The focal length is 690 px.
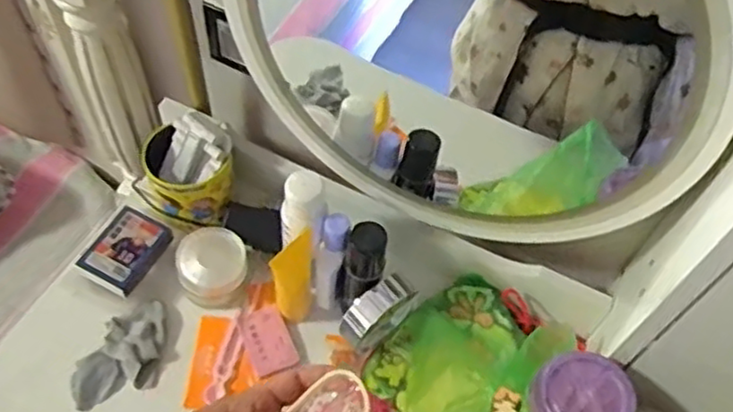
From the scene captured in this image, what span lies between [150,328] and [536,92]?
23.06 inches

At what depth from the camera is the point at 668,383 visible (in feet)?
2.001

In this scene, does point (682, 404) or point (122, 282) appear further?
point (122, 282)

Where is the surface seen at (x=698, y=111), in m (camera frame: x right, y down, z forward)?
(0.221, -0.063, 0.458)

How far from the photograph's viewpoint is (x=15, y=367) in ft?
2.129

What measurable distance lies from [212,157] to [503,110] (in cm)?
48.1

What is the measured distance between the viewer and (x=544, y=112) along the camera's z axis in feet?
3.143

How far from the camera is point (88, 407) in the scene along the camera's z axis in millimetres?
643

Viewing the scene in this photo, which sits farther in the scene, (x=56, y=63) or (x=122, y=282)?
(x=56, y=63)

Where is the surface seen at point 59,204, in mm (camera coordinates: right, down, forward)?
(-432, -2, 970)

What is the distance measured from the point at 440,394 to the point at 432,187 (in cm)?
21.9

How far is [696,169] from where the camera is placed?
1.614ft

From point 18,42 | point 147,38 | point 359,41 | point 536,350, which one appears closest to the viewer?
point 536,350

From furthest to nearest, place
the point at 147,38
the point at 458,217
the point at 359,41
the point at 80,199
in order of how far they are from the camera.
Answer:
the point at 359,41 > the point at 80,199 > the point at 147,38 > the point at 458,217

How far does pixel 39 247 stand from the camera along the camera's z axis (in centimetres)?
94.6

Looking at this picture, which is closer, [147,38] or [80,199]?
[147,38]

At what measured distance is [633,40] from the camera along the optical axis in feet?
2.769

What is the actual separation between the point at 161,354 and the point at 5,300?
36.1 cm

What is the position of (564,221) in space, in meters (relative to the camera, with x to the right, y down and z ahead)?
(0.168, 0.013, 0.582)

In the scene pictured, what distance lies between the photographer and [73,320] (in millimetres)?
678

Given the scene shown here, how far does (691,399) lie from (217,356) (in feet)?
1.430

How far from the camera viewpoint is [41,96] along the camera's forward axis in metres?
0.971

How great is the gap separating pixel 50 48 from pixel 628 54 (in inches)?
27.94
